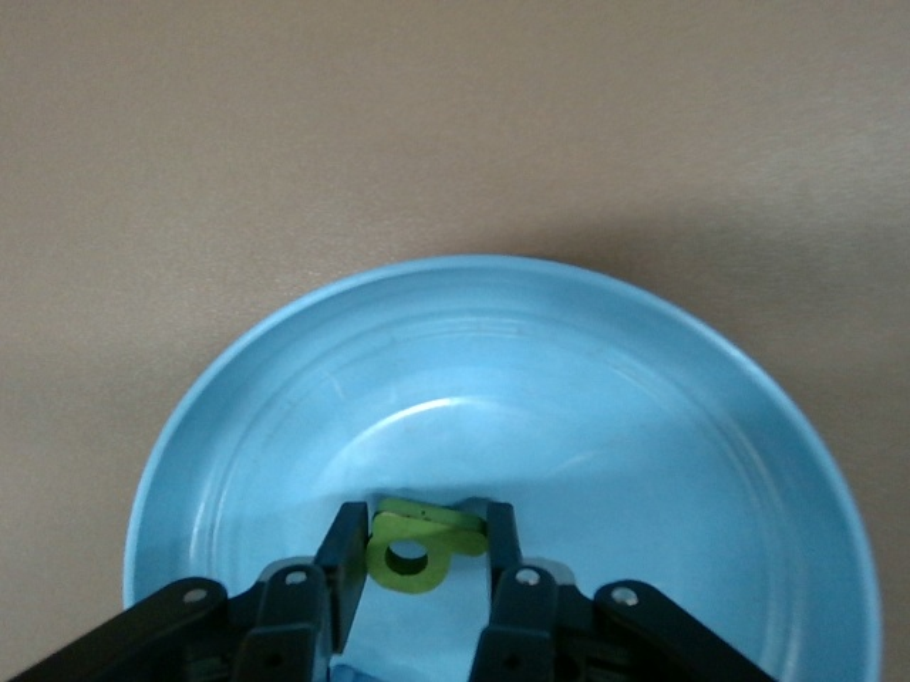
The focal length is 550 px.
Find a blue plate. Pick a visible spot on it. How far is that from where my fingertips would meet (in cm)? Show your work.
Where the fingertips would meet: at (424, 555), depth: about 16.4 cm
Blue plate: at (542, 387), depth: about 15.8 cm
Ahead = object depth - fingertip depth = 15.8 - 16.4 = -0.6 cm
Right of the fingertips: about 3.4 cm
Down from the fingertips: about -5.1 cm
Distance = sqrt(ahead^2 + right^2 + down^2) = sqrt((-0.6)^2 + 3.4^2 + (-5.1)^2) = 6.2 cm
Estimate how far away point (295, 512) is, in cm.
17.1
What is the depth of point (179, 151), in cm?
16.7
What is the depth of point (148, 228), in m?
0.170
